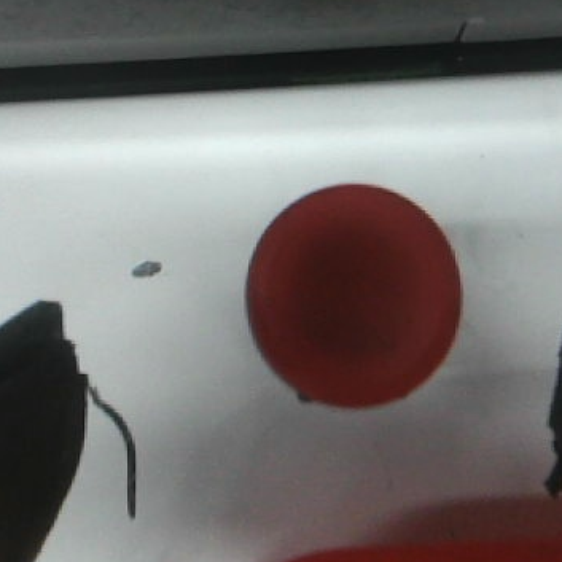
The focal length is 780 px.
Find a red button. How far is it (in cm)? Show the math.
Location: (352, 293)
Endpoints: (354, 185), (354, 406)
Size in the image = 406 − 185 = 221 px
Actual size ≈ 4.0 cm
Distance from the camera = focal length × actual size ÷ size in the image = 780 × 4.0 ÷ 221 = 14.1 cm
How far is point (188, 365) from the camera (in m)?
0.207
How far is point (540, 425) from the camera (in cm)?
19.9
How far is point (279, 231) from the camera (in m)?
0.144
